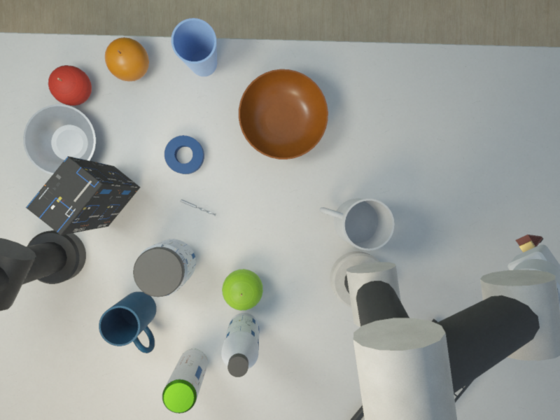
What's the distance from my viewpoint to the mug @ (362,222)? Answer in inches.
The range from the camera to the mug @ (362,222) is 29.7 inches.
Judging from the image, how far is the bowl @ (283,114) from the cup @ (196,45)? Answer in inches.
The real-world distance between the bowl @ (283,114) and the cup @ (196,45) is approximately 7.5 inches.
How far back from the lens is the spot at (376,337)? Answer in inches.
Relative to the camera, the spot at (376,337) sits at a depth of 13.6 inches.
